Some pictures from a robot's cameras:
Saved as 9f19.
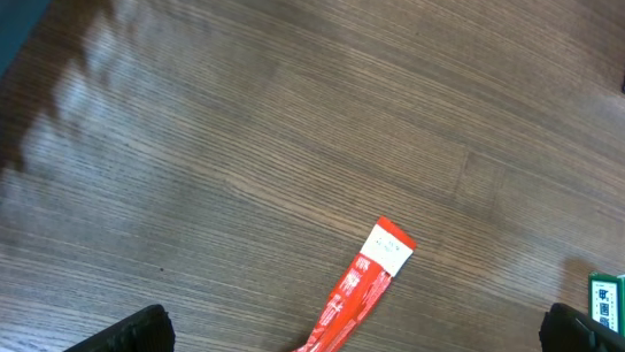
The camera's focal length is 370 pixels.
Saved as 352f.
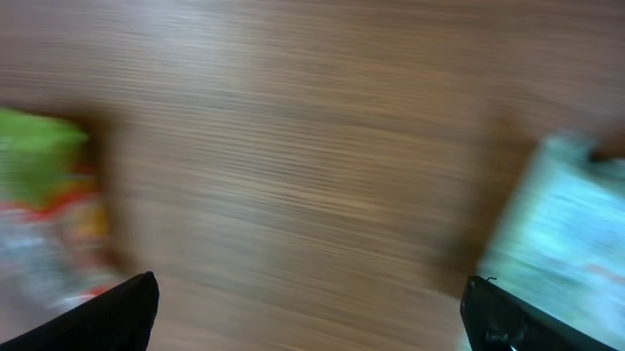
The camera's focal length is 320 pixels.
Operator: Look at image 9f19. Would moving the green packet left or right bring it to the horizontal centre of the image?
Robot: Left
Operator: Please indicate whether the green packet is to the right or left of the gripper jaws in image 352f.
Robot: Left
